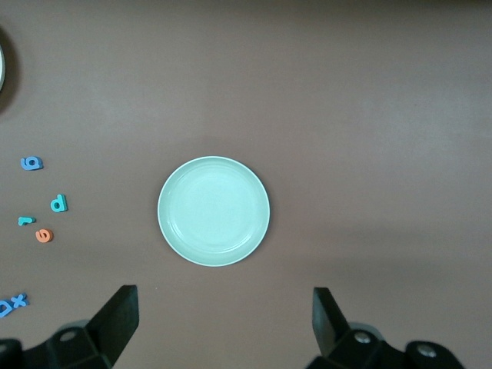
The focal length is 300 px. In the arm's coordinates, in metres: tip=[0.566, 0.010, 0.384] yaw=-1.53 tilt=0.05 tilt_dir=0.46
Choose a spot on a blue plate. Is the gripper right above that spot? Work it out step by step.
Blue plate: pixel (212, 207)
Going straight down, the gripper lands at: (244, 203)
Error right in the picture ≈ -0.059 m
Error up in the picture ≈ -0.007 m
Picture right, in the arm's axes = (cos(yaw), sin(yaw)) = (cos(-1.53), sin(-1.53)) = (0.041, -0.999)
Picture up, in the arm's axes = (-sin(yaw), cos(yaw)) = (0.999, 0.041)
Move = error right × picture right + error up × picture up = -0.059 × (0.041, -0.999) + (-0.007) × (0.999, 0.041) = (-0.009, 0.059) m
Target = tip + move = (0.566, 0.010) + (-0.009, 0.059) = (0.557, 0.069) m
Distance to move = √((-0.009)² + 0.059²) = 0.060 m
Lined up (within 0.02 m)? 0.060 ≥ 0.02, so no
